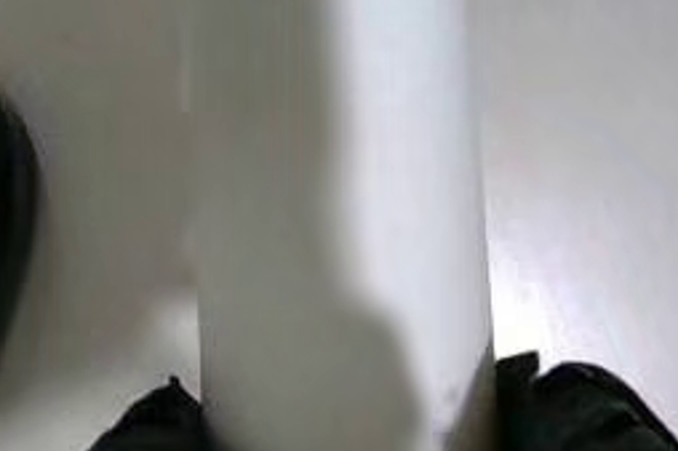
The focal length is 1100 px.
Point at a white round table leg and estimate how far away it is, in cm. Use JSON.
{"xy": [332, 166], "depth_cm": 8.7}
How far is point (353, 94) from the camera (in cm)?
8.7
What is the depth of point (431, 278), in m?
0.087
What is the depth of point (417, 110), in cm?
8.9
